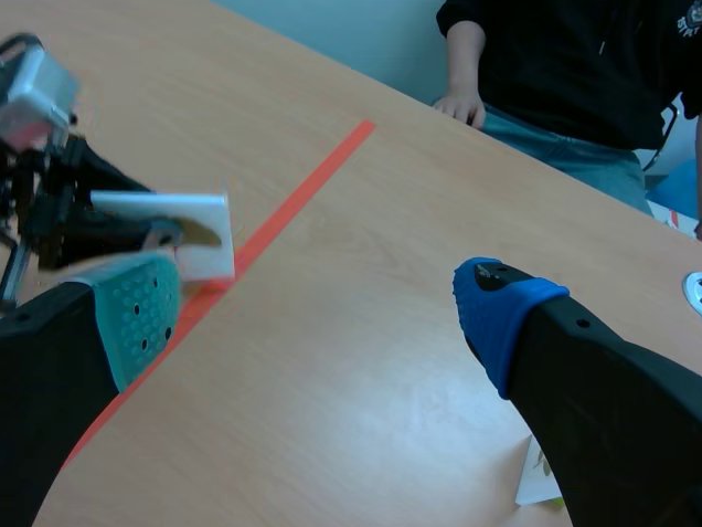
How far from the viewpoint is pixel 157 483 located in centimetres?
29.7

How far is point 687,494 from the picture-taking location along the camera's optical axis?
0.187 ft

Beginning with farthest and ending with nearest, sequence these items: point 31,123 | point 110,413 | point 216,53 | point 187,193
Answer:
1. point 216,53
2. point 187,193
3. point 110,413
4. point 31,123

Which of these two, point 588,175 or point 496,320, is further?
point 588,175

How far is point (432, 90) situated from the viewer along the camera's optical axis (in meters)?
1.074

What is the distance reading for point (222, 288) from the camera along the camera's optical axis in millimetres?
390

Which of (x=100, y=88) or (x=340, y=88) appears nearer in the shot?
(x=100, y=88)

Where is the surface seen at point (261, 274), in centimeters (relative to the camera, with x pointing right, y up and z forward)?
(-8.4, -1.0, 40.6)

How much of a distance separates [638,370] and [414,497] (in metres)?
0.302

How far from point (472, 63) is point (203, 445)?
2.440 feet

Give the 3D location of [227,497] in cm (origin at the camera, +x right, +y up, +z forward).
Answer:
(-8.6, -16.3, 30.0)

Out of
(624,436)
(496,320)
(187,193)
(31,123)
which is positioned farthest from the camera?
(187,193)

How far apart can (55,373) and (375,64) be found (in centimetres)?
110.0

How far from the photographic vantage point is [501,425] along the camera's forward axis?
364 mm

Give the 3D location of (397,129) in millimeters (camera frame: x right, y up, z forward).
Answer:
(62, 176, 566)

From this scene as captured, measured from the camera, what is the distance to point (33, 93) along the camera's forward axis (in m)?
0.215

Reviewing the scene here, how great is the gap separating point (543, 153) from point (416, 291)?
55.0 cm

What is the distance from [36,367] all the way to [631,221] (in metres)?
0.636

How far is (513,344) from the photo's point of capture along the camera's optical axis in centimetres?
9.8

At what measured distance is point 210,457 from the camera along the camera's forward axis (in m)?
0.312

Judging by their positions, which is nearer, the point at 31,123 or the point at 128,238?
the point at 31,123

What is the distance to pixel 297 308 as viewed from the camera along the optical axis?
1.289ft

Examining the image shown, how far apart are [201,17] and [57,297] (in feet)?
2.225
